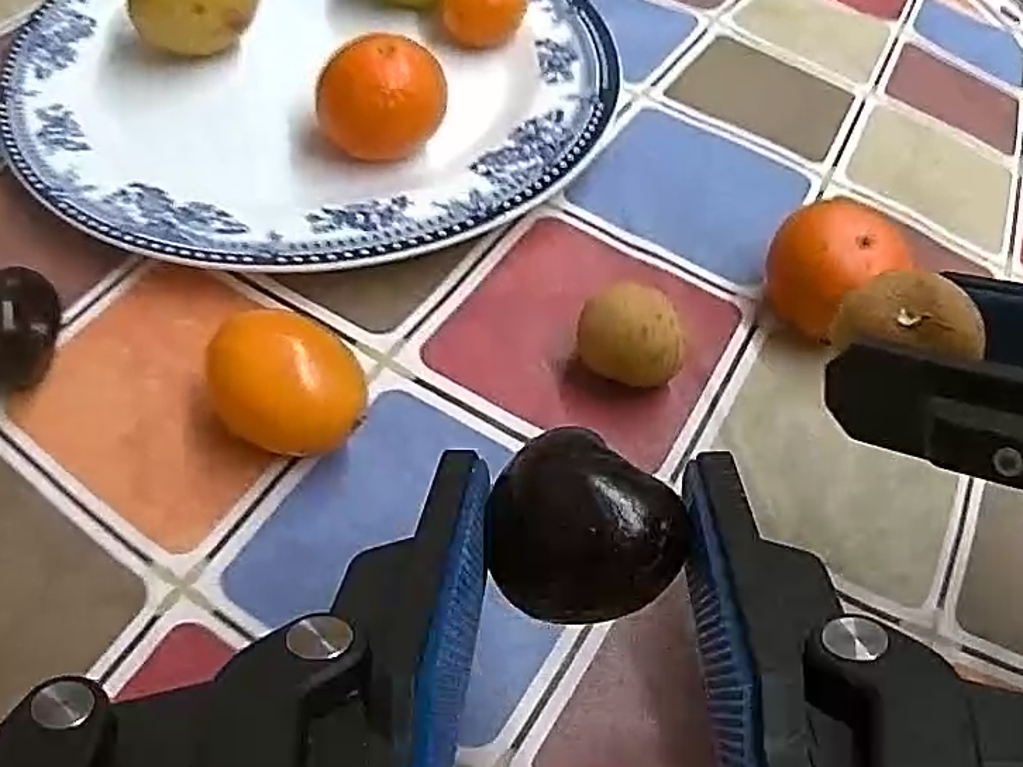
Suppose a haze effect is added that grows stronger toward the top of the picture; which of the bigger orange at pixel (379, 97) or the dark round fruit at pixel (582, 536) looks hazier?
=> the bigger orange
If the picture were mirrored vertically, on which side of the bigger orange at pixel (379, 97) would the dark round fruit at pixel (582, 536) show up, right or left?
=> right
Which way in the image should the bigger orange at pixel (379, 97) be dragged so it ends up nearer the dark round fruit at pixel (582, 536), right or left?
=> right
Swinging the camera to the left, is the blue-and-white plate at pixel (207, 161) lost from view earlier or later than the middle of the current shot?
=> later
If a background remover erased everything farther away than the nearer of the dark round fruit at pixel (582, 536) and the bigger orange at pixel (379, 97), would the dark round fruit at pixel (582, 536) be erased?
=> no
